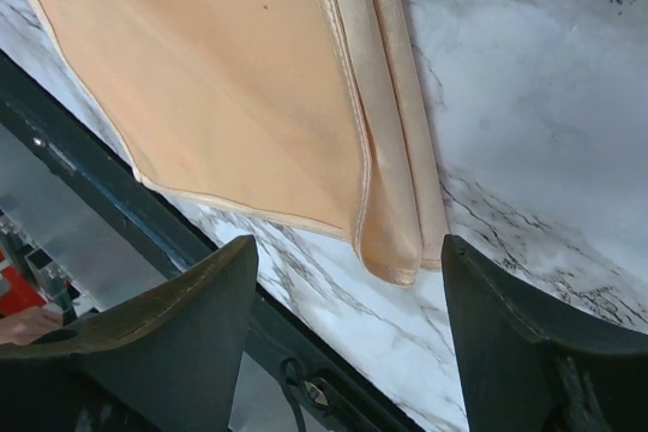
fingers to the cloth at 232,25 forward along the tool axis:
9.1 centimetres
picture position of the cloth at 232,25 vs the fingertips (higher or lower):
higher
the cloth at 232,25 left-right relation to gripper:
left
